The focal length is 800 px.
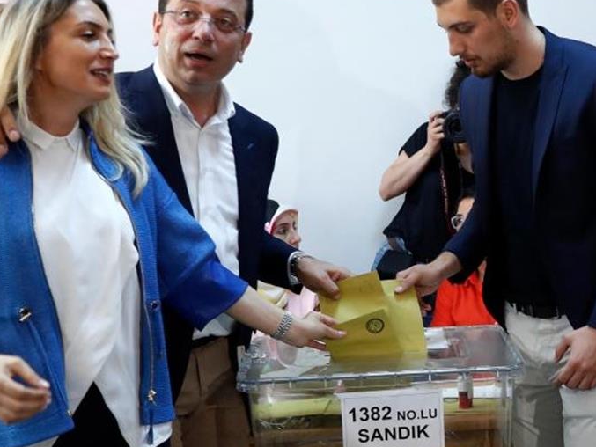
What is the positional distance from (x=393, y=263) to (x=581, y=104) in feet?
4.34

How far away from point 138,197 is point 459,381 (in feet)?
2.17

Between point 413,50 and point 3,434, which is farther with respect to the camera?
point 413,50

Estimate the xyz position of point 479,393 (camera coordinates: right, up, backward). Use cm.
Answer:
(34, -32, -149)

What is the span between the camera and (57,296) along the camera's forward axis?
1.20 meters

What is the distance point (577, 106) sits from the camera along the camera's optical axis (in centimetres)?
163

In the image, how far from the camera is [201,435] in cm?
185

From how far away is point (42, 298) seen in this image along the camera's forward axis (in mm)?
1175

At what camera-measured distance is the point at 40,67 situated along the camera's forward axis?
1.23m

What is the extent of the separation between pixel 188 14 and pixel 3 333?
86 centimetres

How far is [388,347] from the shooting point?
5.12 ft

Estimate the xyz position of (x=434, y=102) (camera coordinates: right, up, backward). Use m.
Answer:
(0.50, 0.44, -2.94)

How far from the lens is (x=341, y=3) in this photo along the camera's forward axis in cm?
287

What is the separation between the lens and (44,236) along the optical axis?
1.18m

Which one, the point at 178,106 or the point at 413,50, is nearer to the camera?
the point at 178,106

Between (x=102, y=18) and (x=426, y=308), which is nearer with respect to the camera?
(x=102, y=18)

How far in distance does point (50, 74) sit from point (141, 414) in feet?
1.83

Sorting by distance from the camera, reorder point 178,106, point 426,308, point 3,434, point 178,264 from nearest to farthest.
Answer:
1. point 3,434
2. point 178,264
3. point 178,106
4. point 426,308

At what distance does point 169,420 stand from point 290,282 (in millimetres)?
659

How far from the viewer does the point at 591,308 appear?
171 cm

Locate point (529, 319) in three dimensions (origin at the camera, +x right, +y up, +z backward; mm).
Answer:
(536, -223, -1850)

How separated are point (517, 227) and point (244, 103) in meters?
1.34

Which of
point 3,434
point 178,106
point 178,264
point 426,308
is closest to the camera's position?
point 3,434
